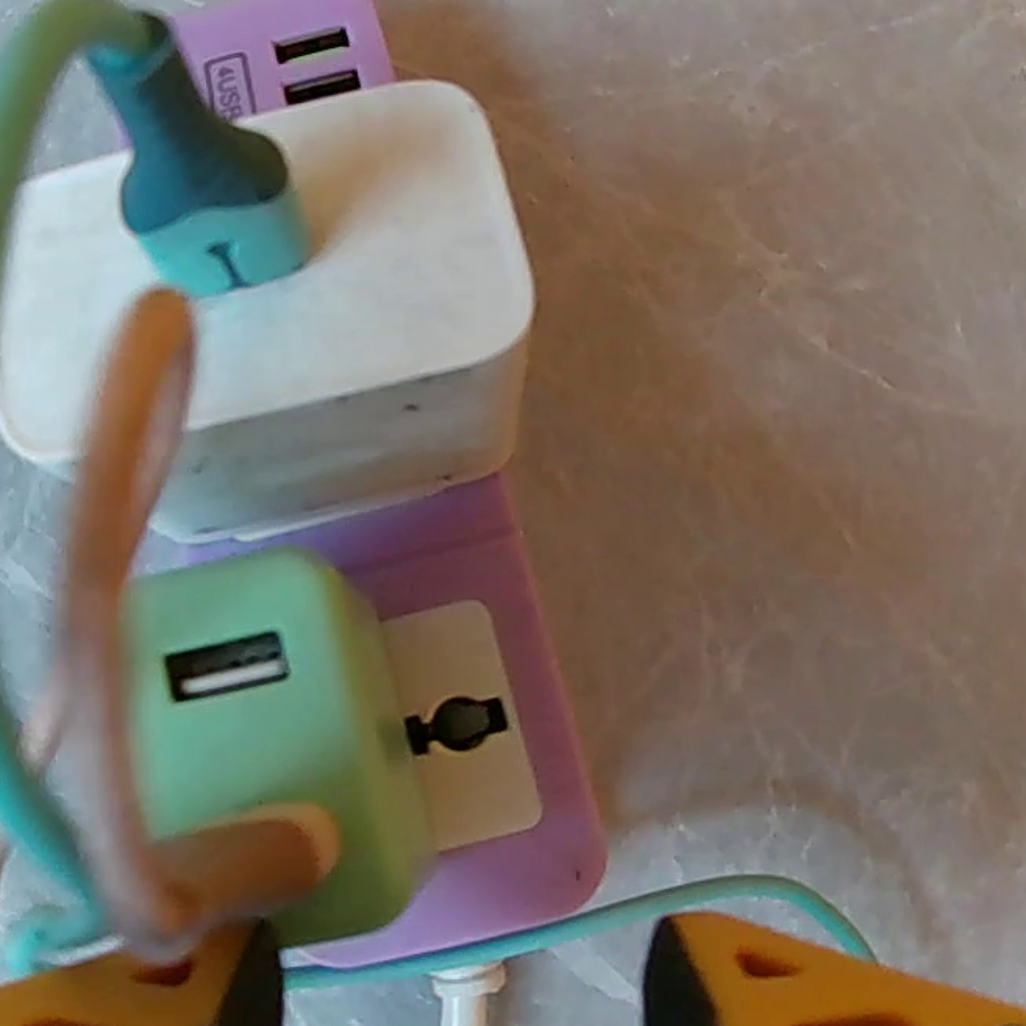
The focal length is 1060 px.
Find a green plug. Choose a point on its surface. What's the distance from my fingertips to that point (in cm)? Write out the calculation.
Where the fingertips would meet: pixel (457, 926), depth: about 9.0 cm
Green plug: pixel (208, 197), depth: about 8.5 cm
Forward = object depth - fingertip depth = 8.5 - 9.0 = -0.5 cm
Right of the fingertips: about -2.1 cm
Down from the fingertips: about -6.6 cm
Distance = sqrt(forward^2 + right^2 + down^2) = sqrt((-0.5)^2 + (-2.1)^2 + (-6.6)^2) = 6.9 cm
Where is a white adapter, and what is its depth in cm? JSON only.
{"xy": [359, 380], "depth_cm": 9.5}
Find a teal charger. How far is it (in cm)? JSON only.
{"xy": [263, 697], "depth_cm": 9.2}
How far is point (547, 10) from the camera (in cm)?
21.2
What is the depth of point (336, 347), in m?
0.10
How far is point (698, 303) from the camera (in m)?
0.19
